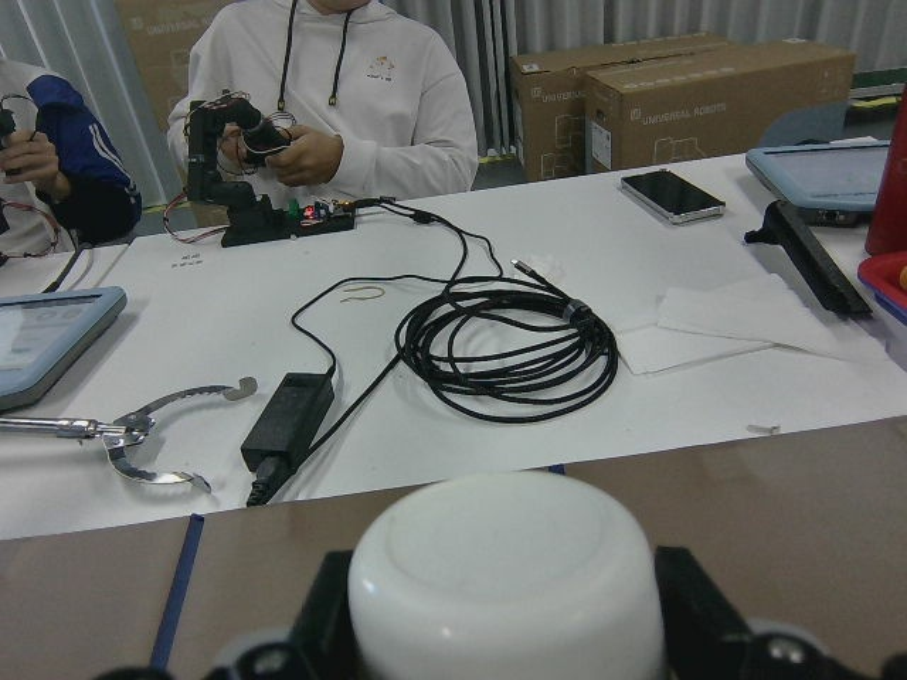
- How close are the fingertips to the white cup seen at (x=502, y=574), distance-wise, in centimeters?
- 5.0 cm.
